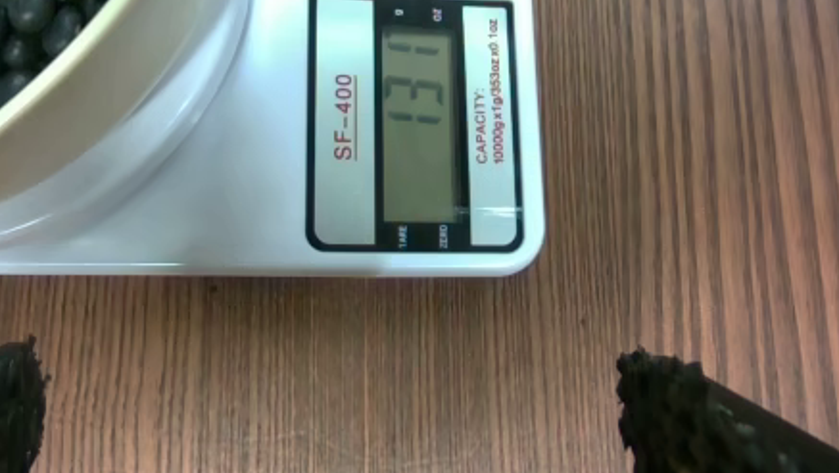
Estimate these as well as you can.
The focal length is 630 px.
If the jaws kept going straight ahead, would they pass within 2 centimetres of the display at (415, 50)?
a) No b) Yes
a

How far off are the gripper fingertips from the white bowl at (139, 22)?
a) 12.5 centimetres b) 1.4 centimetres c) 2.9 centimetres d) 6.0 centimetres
d

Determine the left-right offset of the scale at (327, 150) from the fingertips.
left 0.4 centimetres

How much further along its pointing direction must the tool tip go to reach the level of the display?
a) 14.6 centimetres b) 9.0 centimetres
b

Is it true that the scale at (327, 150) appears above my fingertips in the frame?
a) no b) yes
b

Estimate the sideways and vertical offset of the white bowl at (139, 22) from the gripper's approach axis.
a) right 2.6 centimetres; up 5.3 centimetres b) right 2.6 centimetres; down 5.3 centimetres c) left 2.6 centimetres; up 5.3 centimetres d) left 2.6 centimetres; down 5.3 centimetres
c

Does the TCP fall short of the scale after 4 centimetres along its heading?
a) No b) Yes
b

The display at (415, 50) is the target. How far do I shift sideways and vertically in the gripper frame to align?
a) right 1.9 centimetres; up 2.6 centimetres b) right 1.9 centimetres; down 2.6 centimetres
a

